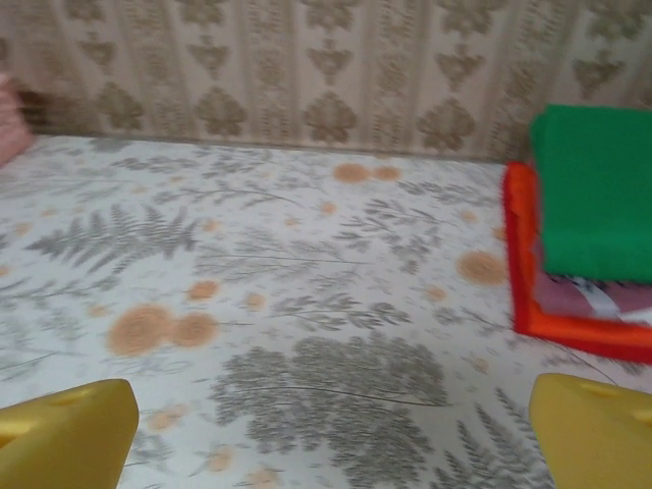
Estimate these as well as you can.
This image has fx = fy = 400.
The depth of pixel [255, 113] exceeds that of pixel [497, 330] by 8.1 inches.
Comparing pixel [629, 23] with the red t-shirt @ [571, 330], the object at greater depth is pixel [629, 23].
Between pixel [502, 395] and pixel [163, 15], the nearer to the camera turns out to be pixel [502, 395].
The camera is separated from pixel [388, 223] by 15.2 inches.
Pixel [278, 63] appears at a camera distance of 17.9 inches.
